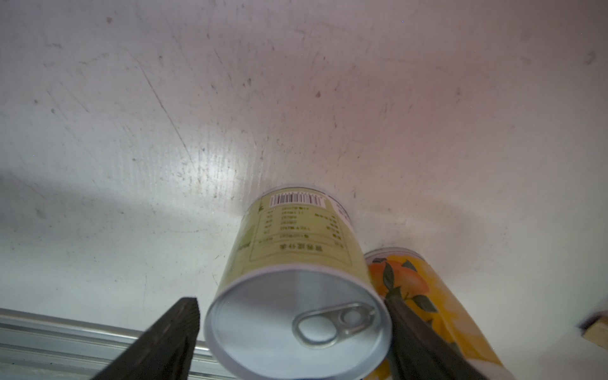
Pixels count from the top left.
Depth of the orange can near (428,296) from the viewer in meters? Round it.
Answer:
0.11m
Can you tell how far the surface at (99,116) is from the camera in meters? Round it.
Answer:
0.11m
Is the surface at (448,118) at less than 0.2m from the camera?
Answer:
yes
